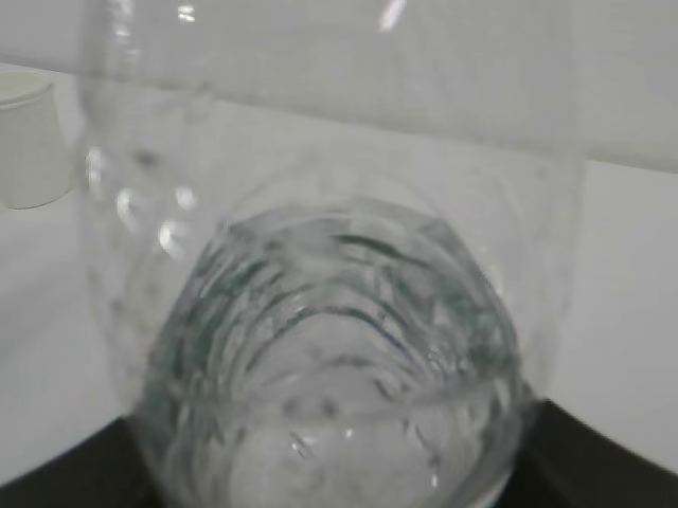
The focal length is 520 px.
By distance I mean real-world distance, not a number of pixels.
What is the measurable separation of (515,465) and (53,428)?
23.1 centimetres

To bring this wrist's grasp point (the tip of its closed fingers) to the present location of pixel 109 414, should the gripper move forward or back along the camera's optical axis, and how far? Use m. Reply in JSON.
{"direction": "forward", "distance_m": 0.121}

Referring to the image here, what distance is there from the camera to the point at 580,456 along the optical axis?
69 mm

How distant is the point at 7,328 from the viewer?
0.955 ft

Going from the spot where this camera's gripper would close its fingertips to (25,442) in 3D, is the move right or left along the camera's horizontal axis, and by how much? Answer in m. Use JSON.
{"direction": "left", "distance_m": 0.138}

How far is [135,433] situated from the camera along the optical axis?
0.250 ft

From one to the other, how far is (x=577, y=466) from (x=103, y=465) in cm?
6.1

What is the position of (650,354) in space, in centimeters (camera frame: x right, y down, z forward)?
(15.3, 5.9, 25.9)

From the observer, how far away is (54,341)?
28.1 cm

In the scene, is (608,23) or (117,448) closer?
(117,448)

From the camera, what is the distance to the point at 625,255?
1.060 feet

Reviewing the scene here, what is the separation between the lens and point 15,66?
0.707 metres

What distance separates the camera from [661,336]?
0.879 ft

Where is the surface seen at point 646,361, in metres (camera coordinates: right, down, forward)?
(0.148, 0.061, 0.255)

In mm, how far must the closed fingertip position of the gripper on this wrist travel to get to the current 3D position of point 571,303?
213

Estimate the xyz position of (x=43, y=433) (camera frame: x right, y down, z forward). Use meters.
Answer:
(-0.133, 0.089, 0.234)

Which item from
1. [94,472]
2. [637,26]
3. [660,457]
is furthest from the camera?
[637,26]

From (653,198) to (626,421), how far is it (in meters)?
0.207

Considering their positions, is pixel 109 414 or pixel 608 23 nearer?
pixel 109 414

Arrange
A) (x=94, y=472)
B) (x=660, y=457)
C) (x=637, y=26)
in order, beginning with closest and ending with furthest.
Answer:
(x=94, y=472)
(x=660, y=457)
(x=637, y=26)

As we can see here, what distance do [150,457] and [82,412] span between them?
0.673 feet

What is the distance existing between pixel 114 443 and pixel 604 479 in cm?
6.4

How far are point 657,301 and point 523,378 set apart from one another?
0.100 metres

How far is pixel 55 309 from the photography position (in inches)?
11.88

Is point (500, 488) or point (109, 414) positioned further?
point (109, 414)

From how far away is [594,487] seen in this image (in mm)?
61

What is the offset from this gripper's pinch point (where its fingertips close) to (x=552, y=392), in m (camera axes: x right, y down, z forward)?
(0.099, 0.047, 0.122)
